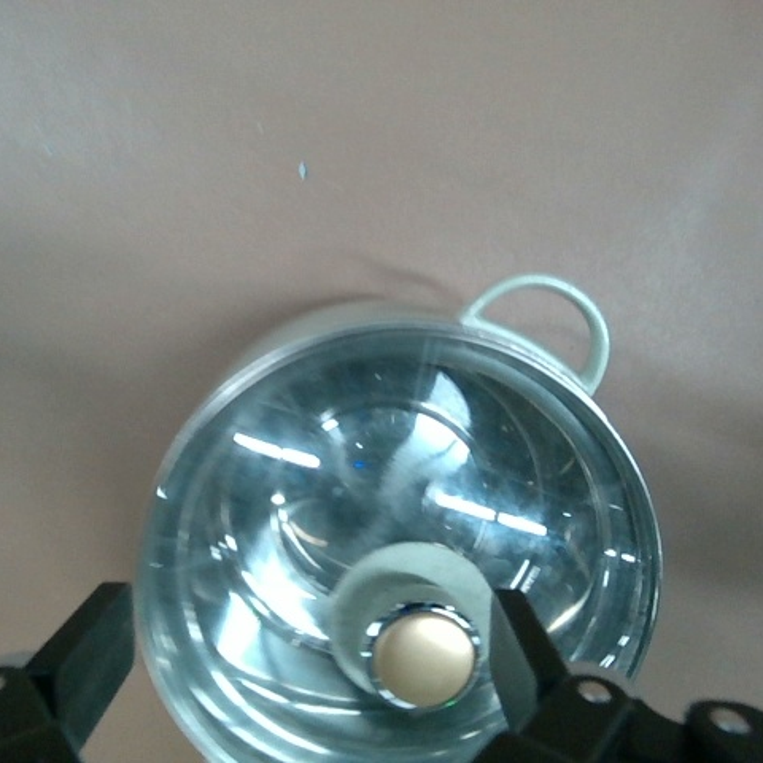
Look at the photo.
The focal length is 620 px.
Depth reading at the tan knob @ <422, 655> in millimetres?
Looking through the camera, the tan knob @ <422, 655> is about 228 millimeters away.
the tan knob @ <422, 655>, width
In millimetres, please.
Width-wise, the tan knob @ <422, 655> comes in at 36 millimeters.
